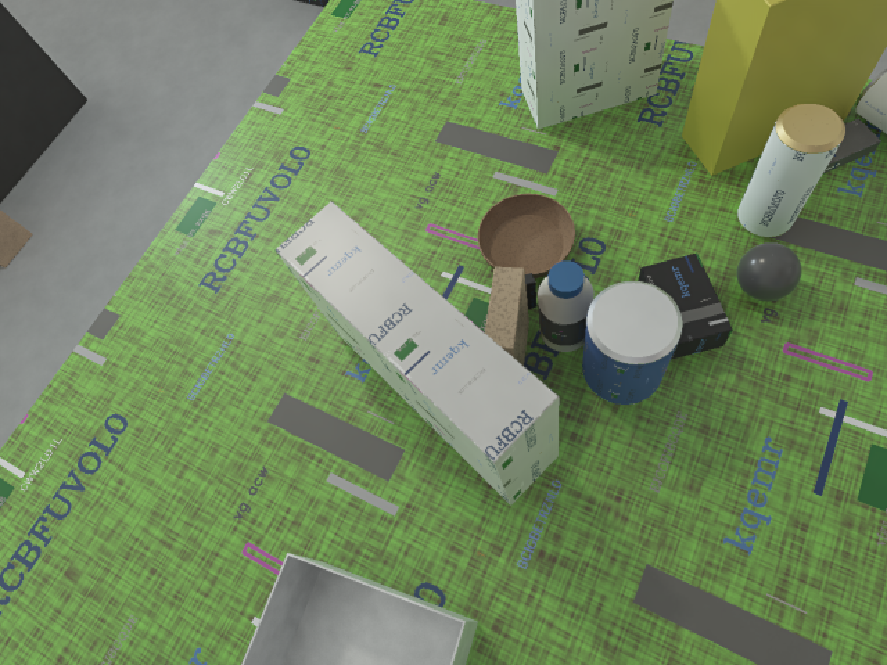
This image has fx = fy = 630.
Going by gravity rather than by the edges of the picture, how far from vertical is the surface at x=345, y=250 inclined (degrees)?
90 degrees
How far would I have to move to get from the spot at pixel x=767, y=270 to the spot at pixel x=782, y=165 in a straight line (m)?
0.09m
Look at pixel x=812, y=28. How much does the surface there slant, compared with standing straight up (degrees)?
0 degrees
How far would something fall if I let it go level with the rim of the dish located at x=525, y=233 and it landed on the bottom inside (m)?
0.02m
